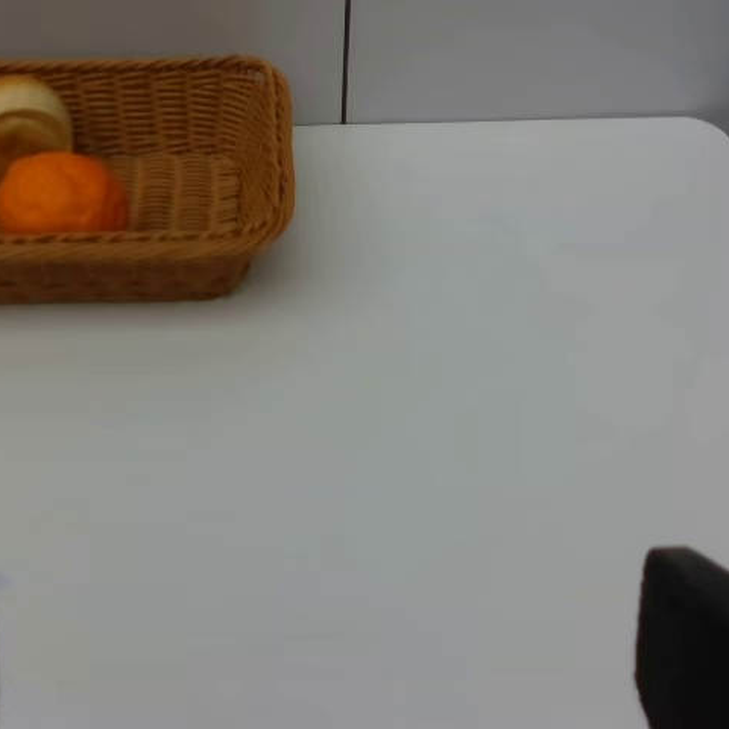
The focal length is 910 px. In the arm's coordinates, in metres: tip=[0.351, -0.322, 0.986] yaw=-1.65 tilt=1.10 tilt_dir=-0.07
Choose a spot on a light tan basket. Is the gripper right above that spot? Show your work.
Light tan basket: at (28, 274)
Going straight down, the gripper lands: below the image
Gap right in the image ≈ -0.151 m
Gap up in the image ≈ 0.319 m
Image right, in the arm's axes = (cos(yaw), sin(yaw)) = (cos(-1.65), sin(-1.65)) = (-0.079, -0.997)
Image up, in the arm's axes = (-sin(yaw), cos(yaw)) = (0.997, -0.079)
Move = gap right × image right + gap up × image up = -0.151 × (-0.079, -0.997) + 0.319 × (0.997, -0.079) = (0.330, 0.125) m
Target = tip + move = (0.351, -0.322) + (0.330, 0.125) = (0.681, -0.197) m
Distance to move = √(0.330² + 0.125²) = 0.353 m
Lined up (within 0.02 m)? 0.353 ≥ 0.02, so no
